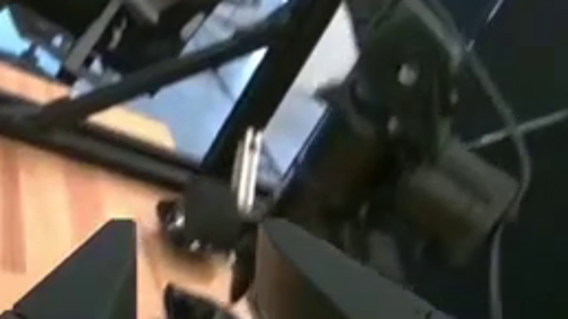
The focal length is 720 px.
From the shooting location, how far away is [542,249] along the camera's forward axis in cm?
236.4

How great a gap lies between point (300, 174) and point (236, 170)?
0.263 m

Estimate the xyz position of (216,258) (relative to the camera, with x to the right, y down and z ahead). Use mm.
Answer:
(-72, 102, 743)

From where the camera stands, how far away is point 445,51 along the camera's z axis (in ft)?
1.600

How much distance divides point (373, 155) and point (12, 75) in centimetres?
50.9

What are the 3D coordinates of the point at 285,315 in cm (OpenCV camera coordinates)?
(0.0, 2.0, 9.4)

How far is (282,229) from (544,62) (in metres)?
2.651

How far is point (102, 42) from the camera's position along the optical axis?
224.2 cm

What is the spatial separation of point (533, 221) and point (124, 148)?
6.120 feet

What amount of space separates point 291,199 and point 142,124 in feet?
1.408

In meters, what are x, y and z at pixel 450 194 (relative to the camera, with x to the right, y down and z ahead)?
(0.105, 0.023, 0.502)

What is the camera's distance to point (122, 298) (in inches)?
3.16

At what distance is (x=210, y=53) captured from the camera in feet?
2.469

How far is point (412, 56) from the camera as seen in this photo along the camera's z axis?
48.7 centimetres

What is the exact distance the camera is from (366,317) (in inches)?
3.04

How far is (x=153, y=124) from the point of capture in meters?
0.947

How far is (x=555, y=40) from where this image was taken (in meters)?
2.585
